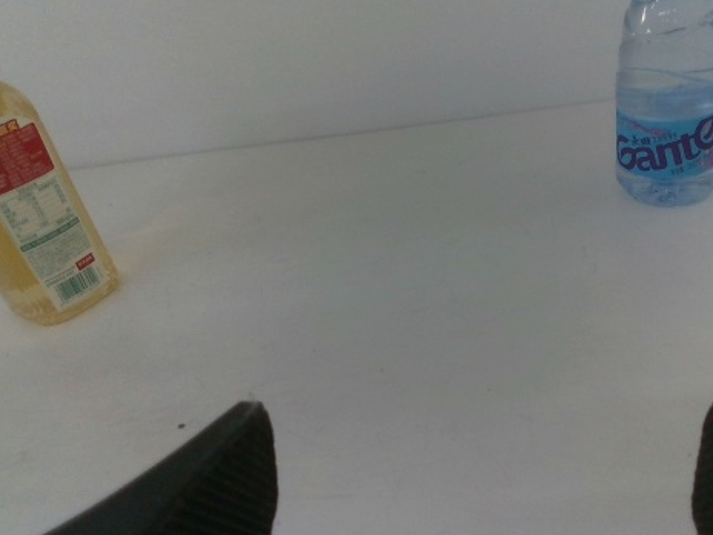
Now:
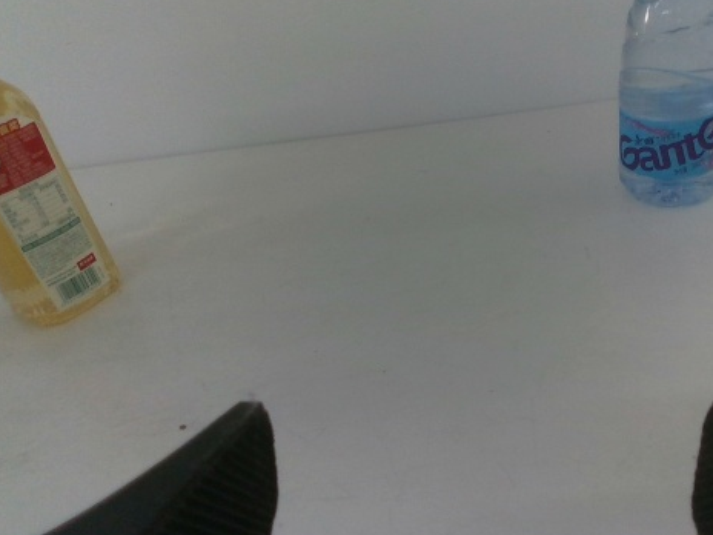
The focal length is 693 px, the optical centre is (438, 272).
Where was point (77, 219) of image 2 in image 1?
[76, 219]
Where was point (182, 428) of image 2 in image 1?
[180, 427]
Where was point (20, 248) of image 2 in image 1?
[19, 248]
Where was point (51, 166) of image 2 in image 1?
[50, 167]
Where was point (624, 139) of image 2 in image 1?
[621, 139]
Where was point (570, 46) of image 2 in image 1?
[568, 47]
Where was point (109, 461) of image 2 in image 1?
[109, 461]
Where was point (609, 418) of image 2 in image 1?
[606, 417]
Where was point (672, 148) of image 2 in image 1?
[668, 148]
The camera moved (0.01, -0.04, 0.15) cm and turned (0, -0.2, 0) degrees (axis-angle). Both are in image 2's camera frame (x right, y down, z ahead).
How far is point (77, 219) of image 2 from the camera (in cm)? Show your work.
Same point in image 1: (76, 219)
Lens distortion: small
With the camera's turn undone = (76, 219) rotated by (0, 0.2, 0) degrees = (79, 219)
Disparity in x = 79 − 77 = 2 px, too small to triangulate
Estimated depth ≈ 42.4 cm
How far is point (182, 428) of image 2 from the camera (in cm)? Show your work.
Same point in image 1: (180, 427)
Lens distortion: small
With the camera's turn undone = (180, 427) rotated by (0, 0.2, 0) degrees = (183, 427)
Disparity in x = 183 − 182 = 1 px, too small to triangulate
Estimated depth ≈ 34.2 cm
